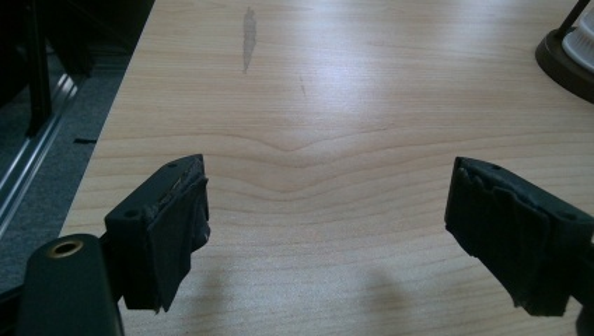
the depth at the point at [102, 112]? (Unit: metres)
1.231 m
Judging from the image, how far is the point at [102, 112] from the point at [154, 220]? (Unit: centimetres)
140.7 cm
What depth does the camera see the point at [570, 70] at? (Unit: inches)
8.2 in
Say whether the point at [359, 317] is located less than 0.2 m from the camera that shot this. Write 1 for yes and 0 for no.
1
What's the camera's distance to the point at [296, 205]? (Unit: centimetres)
13.2 cm
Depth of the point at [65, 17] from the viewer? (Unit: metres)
1.228 m
